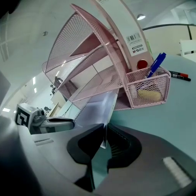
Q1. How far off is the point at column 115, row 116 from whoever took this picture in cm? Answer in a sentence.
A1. The z-distance from the camera to the point at column 115, row 116 is 16.4 cm.

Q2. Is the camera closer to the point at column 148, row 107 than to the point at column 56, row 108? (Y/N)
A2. Y

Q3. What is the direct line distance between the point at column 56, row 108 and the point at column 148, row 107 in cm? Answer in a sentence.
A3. Taking depth into account, the point at column 56, row 108 and the point at column 148, row 107 are 182.5 cm apart.

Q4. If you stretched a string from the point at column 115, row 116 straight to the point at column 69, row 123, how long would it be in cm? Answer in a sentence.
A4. From the point at column 115, row 116 to the point at column 69, row 123 it is 14.4 cm.

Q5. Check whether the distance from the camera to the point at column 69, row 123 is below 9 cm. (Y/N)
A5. N

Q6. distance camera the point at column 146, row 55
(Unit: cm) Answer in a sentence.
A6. Relative to the camera, the point at column 146, row 55 sits at a depth of 8.6 cm.

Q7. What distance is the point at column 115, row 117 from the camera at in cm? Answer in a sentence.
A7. The depth at the point at column 115, row 117 is 16.1 cm.

